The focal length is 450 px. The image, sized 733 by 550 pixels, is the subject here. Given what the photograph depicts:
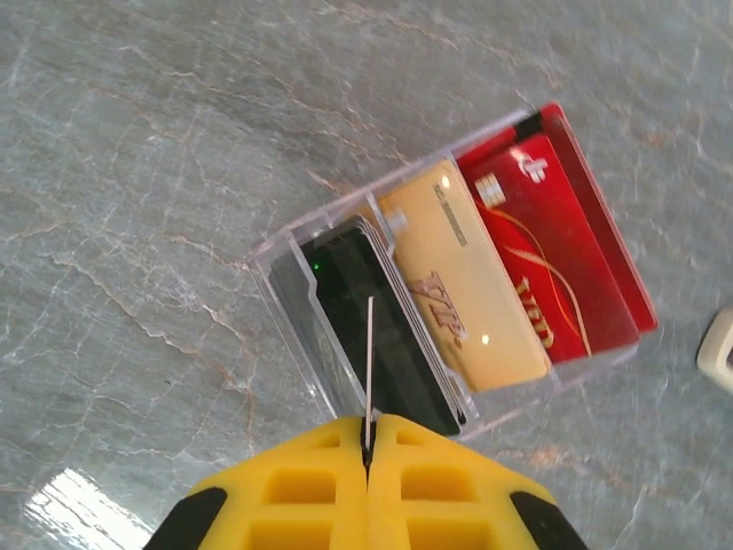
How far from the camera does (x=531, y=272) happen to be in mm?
177

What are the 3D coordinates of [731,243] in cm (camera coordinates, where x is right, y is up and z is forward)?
(21.7, 1.9, 26.2)

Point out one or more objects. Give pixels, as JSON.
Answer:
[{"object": "clear three-slot tray", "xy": [275, 269]}]

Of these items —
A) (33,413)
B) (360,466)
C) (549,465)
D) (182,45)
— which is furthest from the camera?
(549,465)

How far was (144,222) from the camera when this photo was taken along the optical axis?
0.199 meters

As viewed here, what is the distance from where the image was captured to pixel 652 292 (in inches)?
9.82

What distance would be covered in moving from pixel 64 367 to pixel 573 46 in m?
0.301

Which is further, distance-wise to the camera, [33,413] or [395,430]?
[33,413]

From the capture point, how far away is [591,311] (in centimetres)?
17.0

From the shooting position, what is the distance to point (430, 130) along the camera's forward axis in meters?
0.228

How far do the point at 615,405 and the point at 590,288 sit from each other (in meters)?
0.110

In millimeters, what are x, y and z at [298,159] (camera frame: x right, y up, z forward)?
(-30, 55, 214)

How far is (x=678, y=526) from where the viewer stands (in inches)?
9.60

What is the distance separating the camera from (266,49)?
8.41 inches

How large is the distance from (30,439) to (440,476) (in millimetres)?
192

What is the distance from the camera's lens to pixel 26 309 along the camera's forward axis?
0.615 ft

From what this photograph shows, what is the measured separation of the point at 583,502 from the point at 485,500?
0.218 meters
